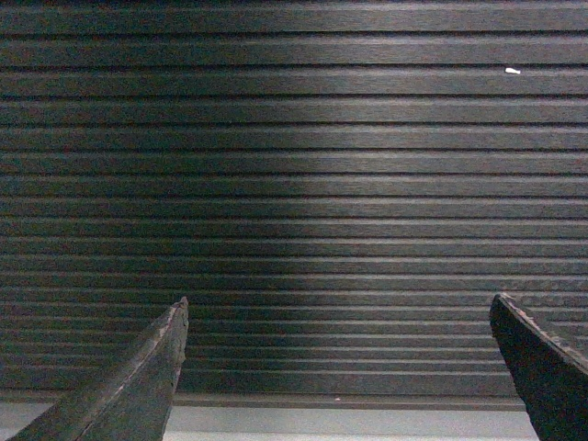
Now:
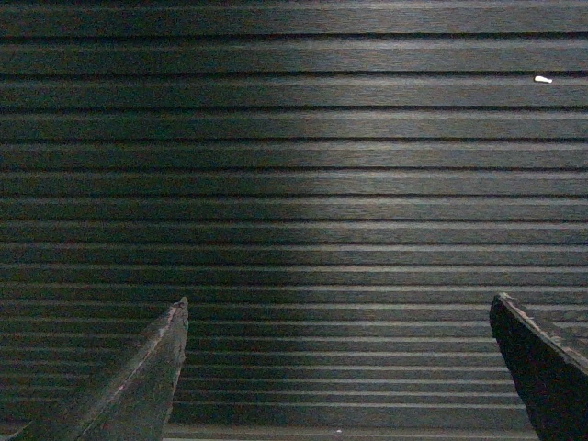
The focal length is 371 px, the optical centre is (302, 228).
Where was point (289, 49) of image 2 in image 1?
[293, 44]
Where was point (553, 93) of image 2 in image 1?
[522, 82]
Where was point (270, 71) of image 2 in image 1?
[276, 63]
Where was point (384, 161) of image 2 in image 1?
[376, 143]
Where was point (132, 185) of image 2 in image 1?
[152, 166]
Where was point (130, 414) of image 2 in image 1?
on the gripper
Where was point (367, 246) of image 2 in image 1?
[362, 222]
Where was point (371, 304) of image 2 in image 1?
[366, 276]
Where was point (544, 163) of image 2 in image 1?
[516, 144]
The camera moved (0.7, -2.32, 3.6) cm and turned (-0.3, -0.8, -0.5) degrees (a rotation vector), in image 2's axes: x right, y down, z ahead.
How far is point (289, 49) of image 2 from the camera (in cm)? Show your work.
Match in image 1: (293, 44)
Lens distortion: small
Corrected for the turn = (293, 44) rotated by (0.3, 0.8, 0.5) degrees = (300, 42)
Shift in x = 300 − 289 = 11 px
Pixels from centre = 300 − 302 = -2 px
Depth = (focal length × move right − pixels from centre × move ahead) / shift = (371 × 0.7 − (-2) × 3.6) / 11 = (259.7 − (-7.2)) / 11 = 266.9 / 11 = 24.3 cm
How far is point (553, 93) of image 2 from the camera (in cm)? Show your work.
Match in image 1: (522, 82)
Lens distortion: small
Corrected for the turn = (522, 82) rotated by (0.3, 0.8, 0.5) degrees = (531, 80)
Shift in x = 531 − 553 = -22 px
Pixels from centre = 531 − 302 = 229 px
Depth = (focal length × move right − pixels from centre × move ahead) / shift = (371 × 0.7 − 229 × 3.6) / (-22) = (259.7 − 824.4) / (-22) = -564.7 / (-22) = 25.7 cm
